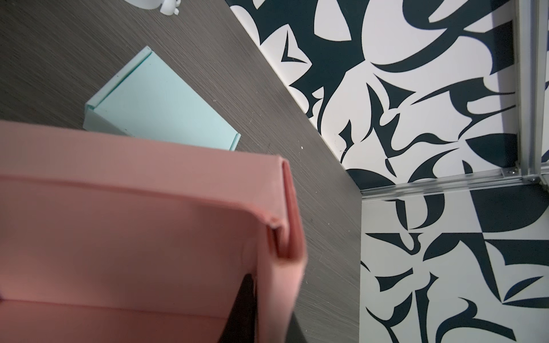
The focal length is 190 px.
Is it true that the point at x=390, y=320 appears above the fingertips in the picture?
No.
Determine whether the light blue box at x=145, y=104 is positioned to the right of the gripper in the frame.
no
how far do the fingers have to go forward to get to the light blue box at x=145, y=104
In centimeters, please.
About 16.4 centimeters.
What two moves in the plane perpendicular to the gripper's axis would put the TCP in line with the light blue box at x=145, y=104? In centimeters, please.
12.7 centimeters to the left; 5.6 centimeters up.
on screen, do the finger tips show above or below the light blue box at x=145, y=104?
Below.
